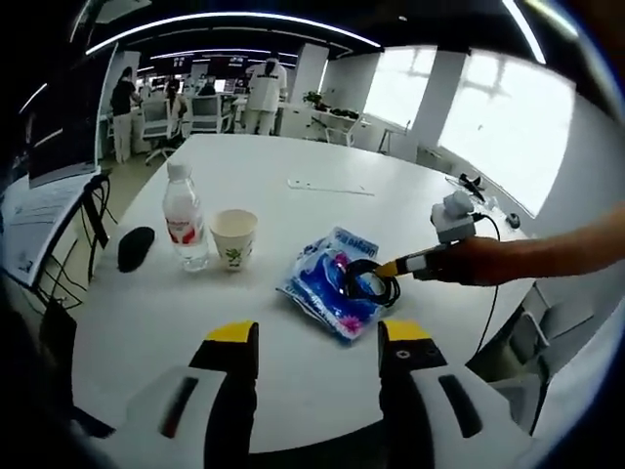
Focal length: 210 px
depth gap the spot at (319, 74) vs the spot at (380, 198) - 381.2 centimetres
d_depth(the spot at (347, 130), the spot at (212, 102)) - 125.3 centimetres
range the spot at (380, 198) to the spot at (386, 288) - 39.3 centimetres
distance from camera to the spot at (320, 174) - 69.9 centimetres
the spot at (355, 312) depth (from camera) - 27.8 centimetres
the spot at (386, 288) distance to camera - 33.9 centimetres
